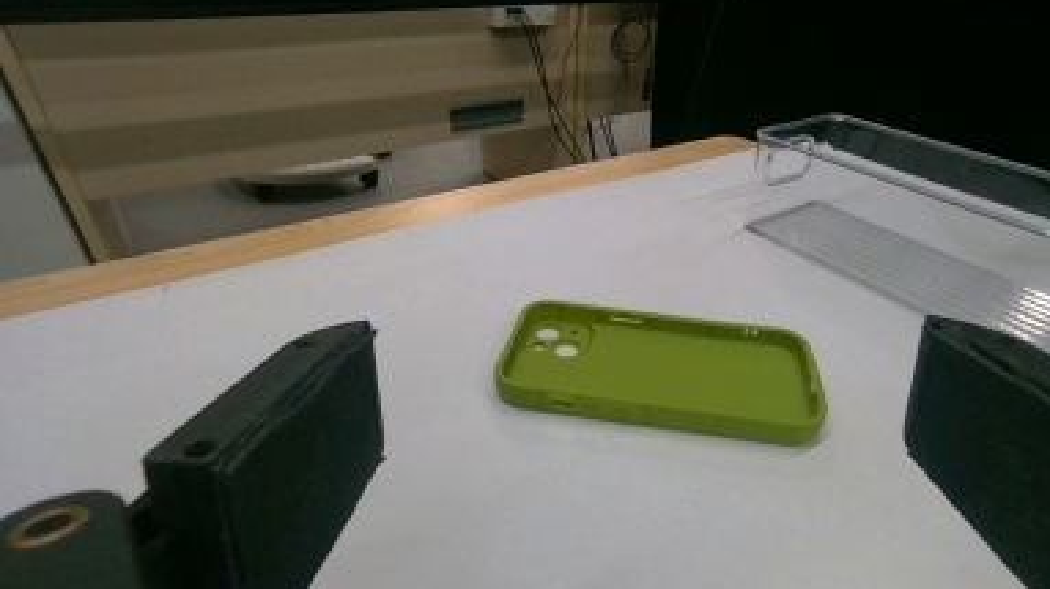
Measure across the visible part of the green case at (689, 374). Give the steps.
Real size ≈ 15.4 cm
Edges: (504, 351), (822, 391)
Size in the image = √((822 - 504)² + (391 - 351)²) = 321 px
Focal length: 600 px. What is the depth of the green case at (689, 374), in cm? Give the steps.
Distance = focal length · real size / size in the image = 600 · 15.4 / 321 = 28.8 cm
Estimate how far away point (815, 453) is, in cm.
25.7
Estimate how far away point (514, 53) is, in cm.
150.2
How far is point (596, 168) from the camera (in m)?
0.610
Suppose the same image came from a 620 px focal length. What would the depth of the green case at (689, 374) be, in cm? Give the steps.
Distance = focal length · real size / size in the image = 620 · 15.4 / 321 = 29.7 cm
